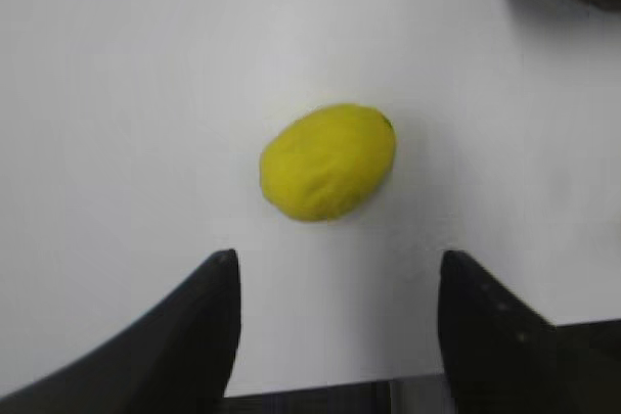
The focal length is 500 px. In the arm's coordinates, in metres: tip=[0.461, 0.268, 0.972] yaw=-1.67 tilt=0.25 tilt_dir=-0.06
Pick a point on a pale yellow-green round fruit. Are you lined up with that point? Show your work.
Pale yellow-green round fruit: pixel (327, 162)
Spot straight below the gripper: (338, 179)
Gap right in the picture: about -0.006 m
Gap up in the picture: about 0.010 m
Picture right, in the arm's axes = (cos(yaw), sin(yaw)) = (cos(-1.67), sin(-1.67)) = (-0.099, -0.995)
Picture up, in the arm's axes = (-sin(yaw), cos(yaw)) = (0.995, -0.099)
Move = gap right * picture right + gap up * picture up = -0.006 * (-0.099, -0.995) + 0.010 * (0.995, -0.099) = (0.011, 0.005) m
Target = tip + move = (0.461, 0.268) + (0.011, 0.005) = (0.472, 0.273) m
Distance to move = sqrt(0.011^2 + 0.005^2) = 0.012 m
Lined up (within 0.02 m)? 0.012 < 0.02, so yes
